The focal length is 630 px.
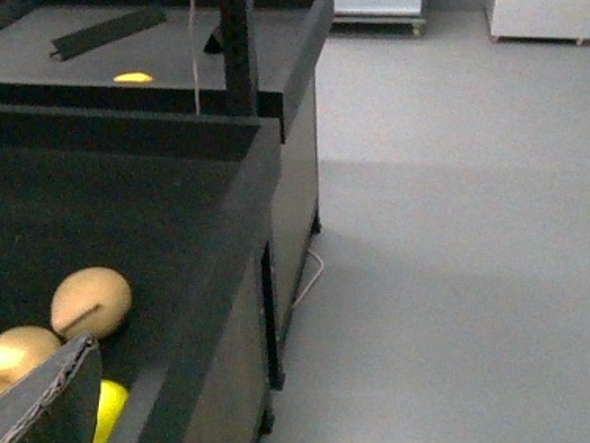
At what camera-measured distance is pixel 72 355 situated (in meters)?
0.092

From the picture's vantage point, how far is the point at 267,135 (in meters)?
0.882

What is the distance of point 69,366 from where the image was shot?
0.293ft

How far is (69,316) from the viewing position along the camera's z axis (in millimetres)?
656
